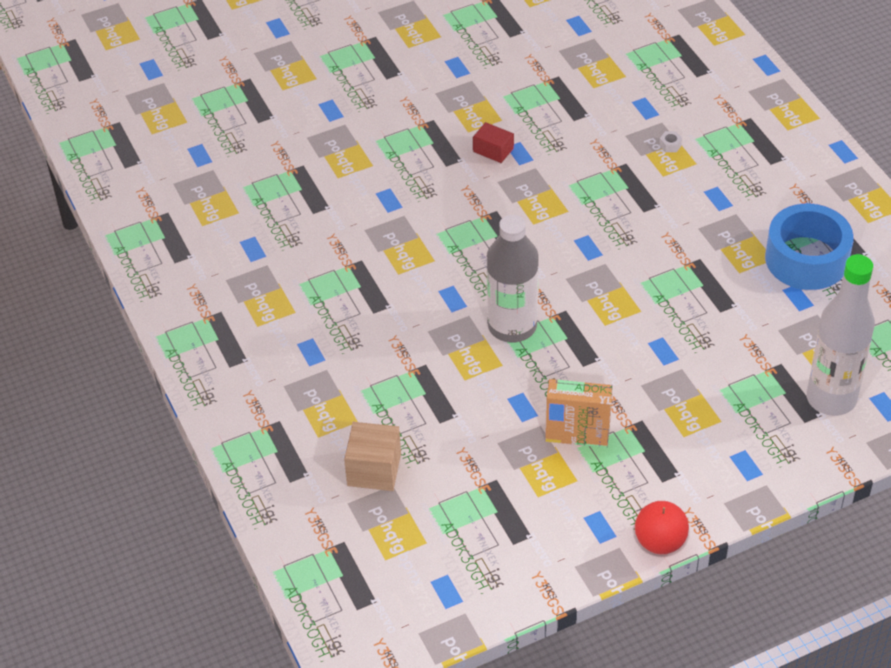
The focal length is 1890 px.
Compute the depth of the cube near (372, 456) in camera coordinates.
Maybe 7.0 feet.
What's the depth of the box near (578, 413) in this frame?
7.1 feet or so.
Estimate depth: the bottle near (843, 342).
The bottle near (843, 342) sits about 7.0 feet away.
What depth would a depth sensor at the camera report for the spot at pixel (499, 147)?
8.2 feet, roughly.
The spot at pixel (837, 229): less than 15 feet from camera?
Yes
